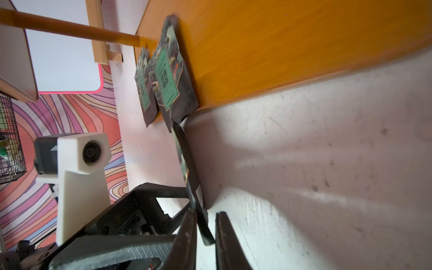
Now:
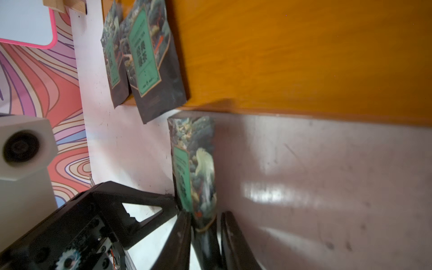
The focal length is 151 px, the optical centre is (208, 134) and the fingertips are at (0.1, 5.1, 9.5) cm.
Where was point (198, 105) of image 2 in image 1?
[206, 105]
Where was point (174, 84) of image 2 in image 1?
[188, 94]
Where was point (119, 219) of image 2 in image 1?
[156, 212]
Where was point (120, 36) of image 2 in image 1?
[148, 70]
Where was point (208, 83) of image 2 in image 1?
[210, 87]
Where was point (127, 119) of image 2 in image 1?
[156, 134]
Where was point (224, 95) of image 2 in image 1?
[222, 92]
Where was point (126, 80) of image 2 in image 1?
[154, 101]
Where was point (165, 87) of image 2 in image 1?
[182, 99]
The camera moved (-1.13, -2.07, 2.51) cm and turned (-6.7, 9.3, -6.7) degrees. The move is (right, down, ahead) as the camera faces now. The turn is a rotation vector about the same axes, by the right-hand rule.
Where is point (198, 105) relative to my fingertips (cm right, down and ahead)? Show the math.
Match in image 1: (206, 105)
Lens distortion: small
Without the rotation = (206, 105) rotated by (6.7, -9.3, 6.7) degrees = (185, 84)
Shift in y = 84 - 105 = -21 px
Pixels from centre = 84 - 134 = -50 px
Depth = (focal length * move down - pixels from centre * move ahead) / shift = (151 * (-2.07) - (-50) * 2.51) / (-21) = (-312.57 - (-125.5)) / (-21) = -187.07 / (-21) = 8.9 cm
Right of the camera = (x - centre x) * depth / focal length = (198 - 208) * 8.9 / 151 = -0.6 cm
Down from the camera = (y - centre y) * depth / focal length = (105 - 134) * 8.9 / 151 = -1.7 cm
From the fingertips = (right, down, depth) - fingertips = (-0.6, -1.7, 8.9) - (0.1, 5.1, 9.5) = (-0.7, -6.8, -0.6) cm
If I closed now, would that point be between the fingertips? no
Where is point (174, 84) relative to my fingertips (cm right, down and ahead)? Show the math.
Match in image 1: (188, 94)
Lens distortion: small
Without the rotation = (188, 94) rotated by (6.7, -9.3, 6.7) degrees = (167, 69)
Shift in y = 69 - 84 = -15 px
Pixels from centre = 69 - 134 = -65 px
Depth = (focal length * move down - pixels from centre * move ahead) / shift = (151 * (-2.07) - (-65) * 2.51) / (-15) = (-312.57 - (-163.15)) / (-15) = -149.42 / (-15) = 10.0 cm
Right of the camera ≈ -2.3 cm
Down from the camera ≈ -3.1 cm
From the fingertips = (right, down, depth) - fingertips = (-2.3, -3.1, 10.0) - (0.1, 5.1, 9.5) = (-2.4, -8.2, 0.5) cm
If I closed now, would that point be between the fingertips? no
